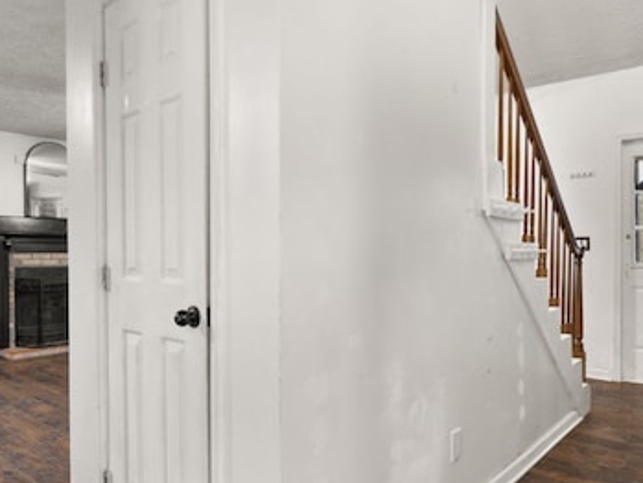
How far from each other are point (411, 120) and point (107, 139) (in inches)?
42.0

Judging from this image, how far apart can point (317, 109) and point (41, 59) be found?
10.4 ft

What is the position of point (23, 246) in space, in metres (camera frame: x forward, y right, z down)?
(5.90, -3.26, 0.06)

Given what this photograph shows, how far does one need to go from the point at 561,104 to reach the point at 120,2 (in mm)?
4033

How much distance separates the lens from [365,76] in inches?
67.0

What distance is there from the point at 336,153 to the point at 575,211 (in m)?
3.82

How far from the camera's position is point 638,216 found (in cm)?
457

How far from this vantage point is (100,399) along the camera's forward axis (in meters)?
1.93

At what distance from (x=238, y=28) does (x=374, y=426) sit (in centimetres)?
121

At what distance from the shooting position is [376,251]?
5.65ft

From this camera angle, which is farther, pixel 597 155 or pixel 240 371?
pixel 597 155

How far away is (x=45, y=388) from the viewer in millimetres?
4303

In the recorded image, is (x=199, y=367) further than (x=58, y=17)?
No

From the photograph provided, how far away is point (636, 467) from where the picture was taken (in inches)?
107

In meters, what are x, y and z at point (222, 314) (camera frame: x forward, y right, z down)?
(1.50, -0.28, 0.20)

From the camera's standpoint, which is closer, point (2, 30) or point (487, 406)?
point (487, 406)

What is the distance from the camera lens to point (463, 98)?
7.48 feet

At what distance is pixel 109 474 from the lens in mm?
1909

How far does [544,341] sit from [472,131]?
4.24 feet

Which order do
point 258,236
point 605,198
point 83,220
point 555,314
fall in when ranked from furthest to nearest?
point 605,198
point 555,314
point 83,220
point 258,236

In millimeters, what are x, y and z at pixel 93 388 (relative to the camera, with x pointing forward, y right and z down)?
(1968, -842, 541)

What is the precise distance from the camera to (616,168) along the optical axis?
4581 mm

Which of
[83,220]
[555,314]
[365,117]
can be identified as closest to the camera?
[365,117]
